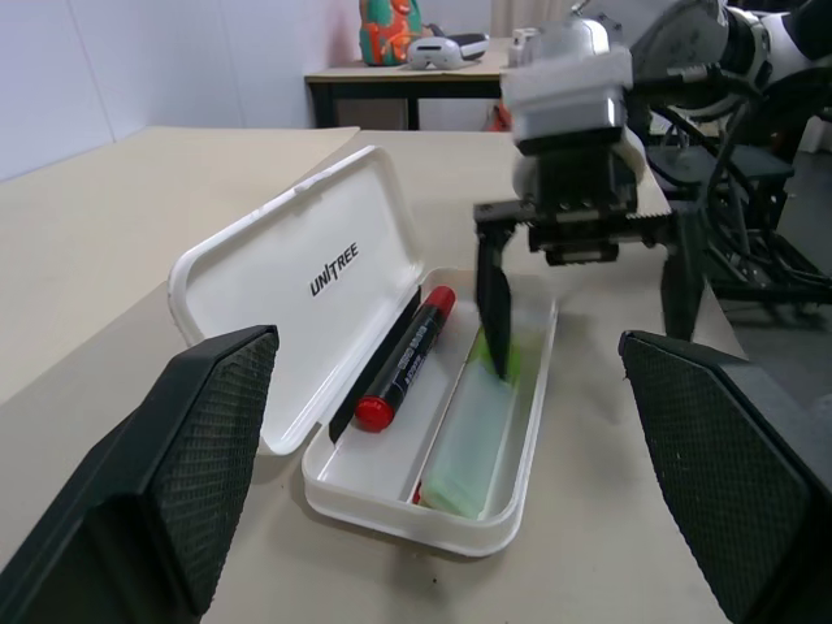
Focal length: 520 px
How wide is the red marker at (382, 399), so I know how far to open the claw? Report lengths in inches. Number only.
0.6

